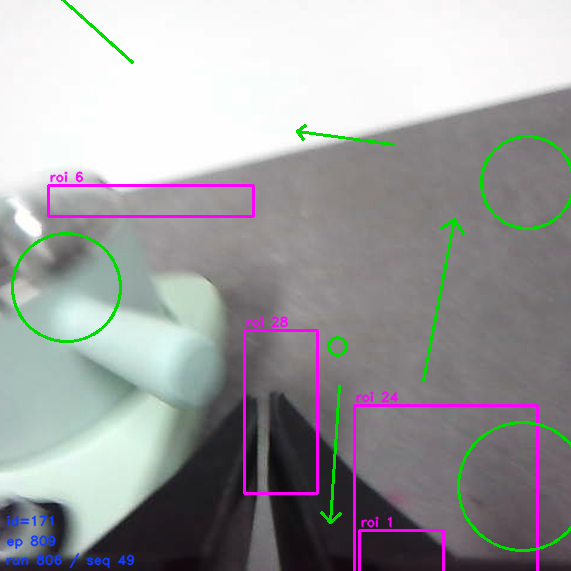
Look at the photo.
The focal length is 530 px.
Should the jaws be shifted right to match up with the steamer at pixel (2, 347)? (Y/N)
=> N
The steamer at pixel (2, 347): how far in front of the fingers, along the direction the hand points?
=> 116 millimeters
